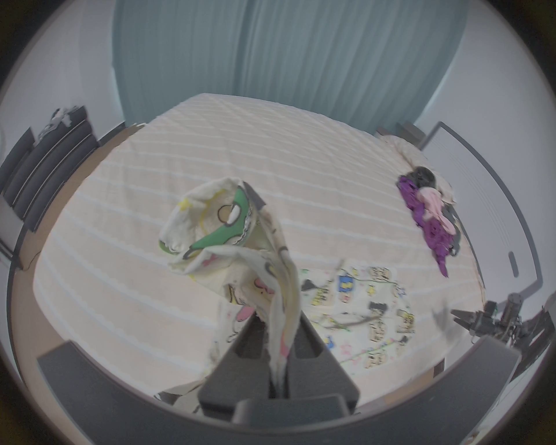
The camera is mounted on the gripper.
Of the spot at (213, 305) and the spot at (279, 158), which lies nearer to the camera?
The spot at (213, 305).
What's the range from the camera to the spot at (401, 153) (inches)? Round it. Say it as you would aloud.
Thirty-four inches.
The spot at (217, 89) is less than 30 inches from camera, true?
No.
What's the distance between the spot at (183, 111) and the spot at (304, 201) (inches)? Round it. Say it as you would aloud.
Thirty-two inches.
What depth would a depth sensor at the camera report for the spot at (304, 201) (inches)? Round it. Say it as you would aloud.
Fifteen inches.
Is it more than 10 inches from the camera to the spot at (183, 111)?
Yes.
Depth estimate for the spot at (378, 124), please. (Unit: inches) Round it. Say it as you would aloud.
Forty-eight inches.
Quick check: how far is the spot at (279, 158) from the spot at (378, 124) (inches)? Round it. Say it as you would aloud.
Fifty-nine inches.
